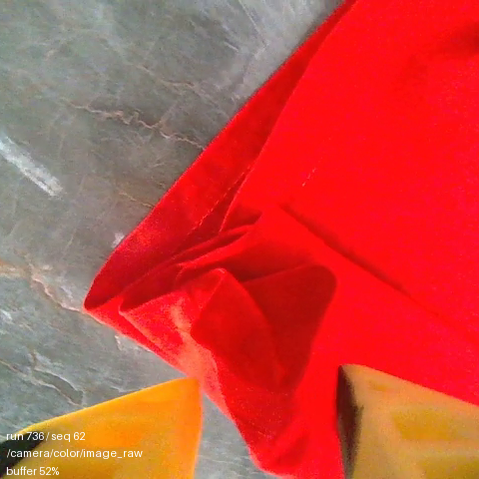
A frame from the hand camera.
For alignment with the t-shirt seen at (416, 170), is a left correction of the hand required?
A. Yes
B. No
B
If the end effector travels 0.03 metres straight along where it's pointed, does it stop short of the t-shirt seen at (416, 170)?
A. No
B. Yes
B
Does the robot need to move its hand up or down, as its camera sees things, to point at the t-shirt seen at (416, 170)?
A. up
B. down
A
